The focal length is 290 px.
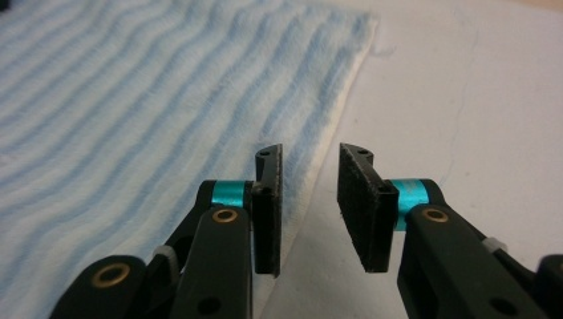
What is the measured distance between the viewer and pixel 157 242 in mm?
118

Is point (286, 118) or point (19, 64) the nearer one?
point (286, 118)

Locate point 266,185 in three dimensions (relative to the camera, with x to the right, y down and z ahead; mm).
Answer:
(-4, 7, 80)

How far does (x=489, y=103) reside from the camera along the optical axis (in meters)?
0.16

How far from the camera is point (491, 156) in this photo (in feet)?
0.47

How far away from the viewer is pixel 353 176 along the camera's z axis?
0.295 ft

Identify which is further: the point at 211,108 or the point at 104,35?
the point at 104,35

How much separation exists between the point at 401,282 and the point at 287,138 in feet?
0.29

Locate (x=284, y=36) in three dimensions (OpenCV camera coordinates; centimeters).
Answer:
(0.3, -8.2, 19.2)

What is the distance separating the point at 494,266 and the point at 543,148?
0.14 metres

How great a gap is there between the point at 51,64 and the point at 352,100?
0.616ft

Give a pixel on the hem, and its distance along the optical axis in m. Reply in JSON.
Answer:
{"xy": [306, 186], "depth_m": 0.133}

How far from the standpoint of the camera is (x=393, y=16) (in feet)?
0.67

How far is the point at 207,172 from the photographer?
0.14m

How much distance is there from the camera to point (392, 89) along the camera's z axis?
165 millimetres

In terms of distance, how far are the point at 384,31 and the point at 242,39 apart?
96 mm

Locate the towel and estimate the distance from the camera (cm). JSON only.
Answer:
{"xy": [133, 100], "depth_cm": 16.1}

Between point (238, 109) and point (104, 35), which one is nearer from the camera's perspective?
point (238, 109)

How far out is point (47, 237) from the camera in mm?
119
